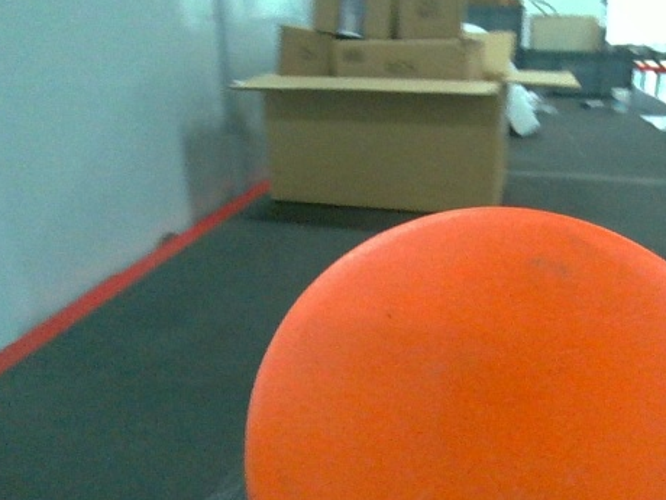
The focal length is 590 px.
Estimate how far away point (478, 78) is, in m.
1.141
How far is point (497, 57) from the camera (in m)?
1.275
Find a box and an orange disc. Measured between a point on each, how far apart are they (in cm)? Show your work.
Box: at (433, 9), depth ≈ 105.9 cm
Orange disc: at (504, 405), depth ≈ 6.6 cm
Gap across the image ≈ 47.7 cm
Depth gap = 105.9 - 6.6 = 99.3 cm
Total distance = √(gap across the image² + depth gap²) = √(47.7² + 99.3²) = 110.2 cm
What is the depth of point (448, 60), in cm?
105.5
